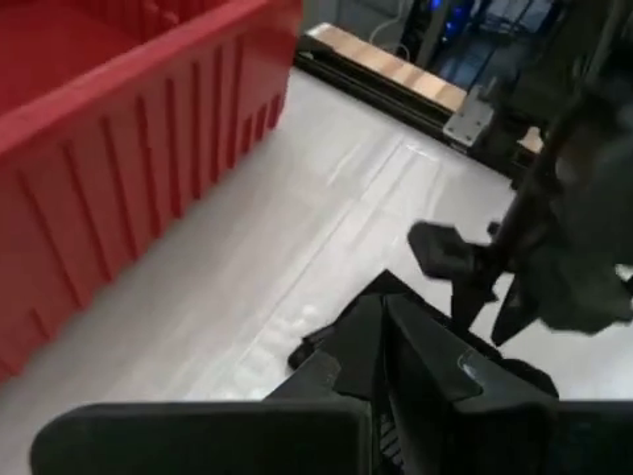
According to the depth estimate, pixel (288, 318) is 42.5 cm from the camera.
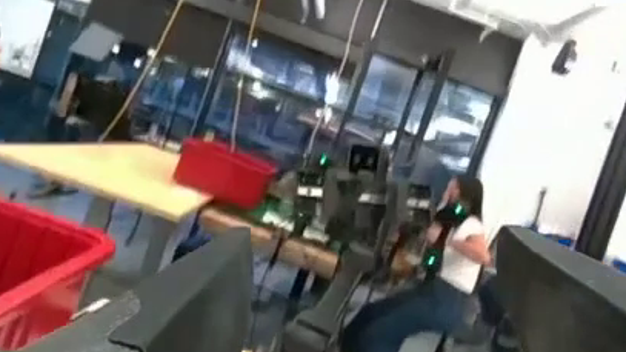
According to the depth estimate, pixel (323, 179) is 62.9 cm from the camera.
